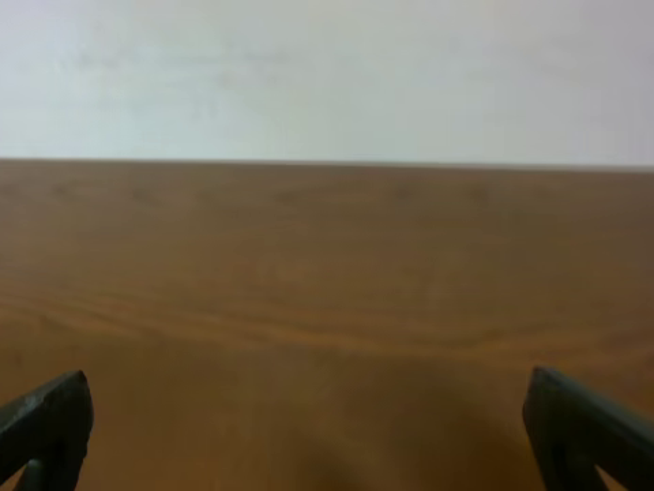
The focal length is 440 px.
Q: Farther one, the pale wall at pixel (308, 68) or the surface at (620, 358)?
A: The pale wall at pixel (308, 68).
Q: Quick one: depth of the surface at (169, 94)? Round it. Don't use digits.
A: Fifty-eight centimetres.
Q: Based on this photo, what's the distance between the pale wall at pixel (308, 68) and the surface at (643, 21)? Round it. Don't use digits.
A: Thirty-seven centimetres.
Q: Of the surface at (359, 107) and the surface at (236, 274), is the latter farther from the camera?
A: No.
Q: Measure how far the surface at (169, 94) and the surface at (454, 146) are from each other. Round it. Don't use digits.
A: Thirty-eight centimetres.
Q: Work out how far the surface at (643, 21) is from the camera's viewpoint. Round it. Don't use digits.
A: Forty-nine centimetres.
